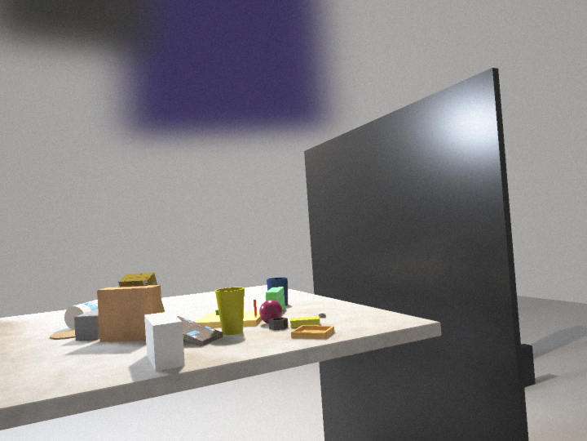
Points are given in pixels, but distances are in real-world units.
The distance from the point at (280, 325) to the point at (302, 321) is 4.9cm.
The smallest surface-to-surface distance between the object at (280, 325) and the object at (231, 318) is 5.7cm.
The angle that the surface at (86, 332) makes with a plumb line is 0°.
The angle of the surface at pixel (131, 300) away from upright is 0°.
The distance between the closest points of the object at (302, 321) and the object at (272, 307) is 2.9cm.
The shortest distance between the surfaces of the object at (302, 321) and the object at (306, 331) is 3.5cm.
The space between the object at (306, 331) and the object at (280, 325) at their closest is 4.9cm.
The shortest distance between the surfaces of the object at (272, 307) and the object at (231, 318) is 5.2cm.
